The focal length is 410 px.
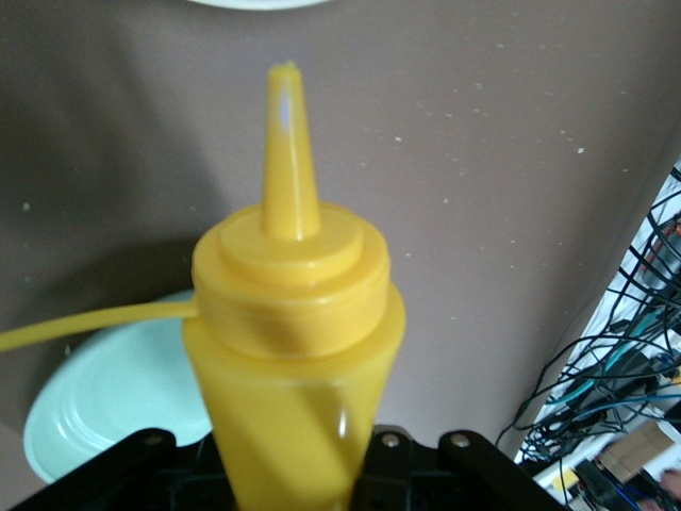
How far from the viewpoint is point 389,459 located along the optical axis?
0.106 metres

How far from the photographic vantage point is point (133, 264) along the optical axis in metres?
0.204

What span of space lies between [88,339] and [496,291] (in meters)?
0.341

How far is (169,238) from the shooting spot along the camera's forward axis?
0.674 ft

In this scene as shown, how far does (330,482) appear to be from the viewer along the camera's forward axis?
95mm

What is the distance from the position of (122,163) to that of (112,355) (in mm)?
110

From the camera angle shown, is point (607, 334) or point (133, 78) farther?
point (607, 334)

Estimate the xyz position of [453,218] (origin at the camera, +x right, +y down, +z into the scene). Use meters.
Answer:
(0.081, -0.028, 0.302)

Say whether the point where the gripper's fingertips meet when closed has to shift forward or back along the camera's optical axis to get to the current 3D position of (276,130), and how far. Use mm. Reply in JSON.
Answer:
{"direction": "forward", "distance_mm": 25}

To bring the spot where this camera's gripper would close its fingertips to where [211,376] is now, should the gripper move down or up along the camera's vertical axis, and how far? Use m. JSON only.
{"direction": "up", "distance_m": 0.033}

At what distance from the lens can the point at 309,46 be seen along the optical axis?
18.1 cm

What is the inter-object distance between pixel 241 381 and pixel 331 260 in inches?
1.32

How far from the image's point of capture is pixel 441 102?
0.761 ft

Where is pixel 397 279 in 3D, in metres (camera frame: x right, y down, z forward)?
(0.041, 0.017, 0.315)

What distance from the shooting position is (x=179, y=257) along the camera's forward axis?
0.702 feet

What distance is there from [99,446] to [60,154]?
0.195 meters

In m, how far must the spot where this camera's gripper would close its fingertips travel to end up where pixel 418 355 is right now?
0.265

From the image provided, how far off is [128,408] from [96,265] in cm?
11.3

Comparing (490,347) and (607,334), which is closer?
(490,347)

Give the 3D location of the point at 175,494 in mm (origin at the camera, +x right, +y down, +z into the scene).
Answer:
(-40, 57, 98)

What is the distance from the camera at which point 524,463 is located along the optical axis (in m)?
1.002

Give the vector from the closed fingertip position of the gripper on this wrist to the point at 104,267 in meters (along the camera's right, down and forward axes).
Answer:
(-0.105, -0.055, 0.034)

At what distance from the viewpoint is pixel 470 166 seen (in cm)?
27.6

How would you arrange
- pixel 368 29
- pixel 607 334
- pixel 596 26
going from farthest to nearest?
pixel 607 334 → pixel 596 26 → pixel 368 29

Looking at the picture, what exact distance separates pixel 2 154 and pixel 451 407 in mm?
537

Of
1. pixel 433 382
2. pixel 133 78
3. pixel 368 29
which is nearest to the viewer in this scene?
pixel 133 78

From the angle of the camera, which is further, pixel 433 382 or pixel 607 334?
pixel 607 334
